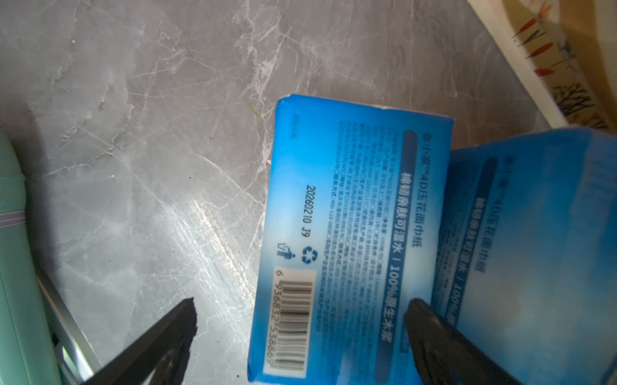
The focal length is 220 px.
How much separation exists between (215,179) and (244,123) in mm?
47

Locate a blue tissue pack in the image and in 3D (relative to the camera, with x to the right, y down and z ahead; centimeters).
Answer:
(351, 234), at (2.2, 1.9, 9.6)

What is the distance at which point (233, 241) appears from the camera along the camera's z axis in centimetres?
17.0

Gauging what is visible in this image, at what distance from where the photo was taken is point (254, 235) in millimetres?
170

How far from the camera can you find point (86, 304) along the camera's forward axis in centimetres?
17.1

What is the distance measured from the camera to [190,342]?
0.300 feet

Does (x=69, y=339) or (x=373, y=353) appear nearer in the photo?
(x=373, y=353)

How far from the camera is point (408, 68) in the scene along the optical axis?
0.170 meters

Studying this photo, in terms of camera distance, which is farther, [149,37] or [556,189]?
[149,37]

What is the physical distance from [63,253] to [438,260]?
0.882 ft

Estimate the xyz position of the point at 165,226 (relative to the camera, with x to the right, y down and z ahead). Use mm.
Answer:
(-108, 28, 170)

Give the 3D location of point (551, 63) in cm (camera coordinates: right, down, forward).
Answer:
(18.3, -8.6, 15.9)

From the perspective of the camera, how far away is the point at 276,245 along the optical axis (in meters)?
0.097

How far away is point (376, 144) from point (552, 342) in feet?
0.297

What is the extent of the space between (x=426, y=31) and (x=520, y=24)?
6.6cm

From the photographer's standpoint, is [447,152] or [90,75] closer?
[447,152]

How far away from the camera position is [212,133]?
0.558ft

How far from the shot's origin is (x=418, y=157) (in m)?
0.098
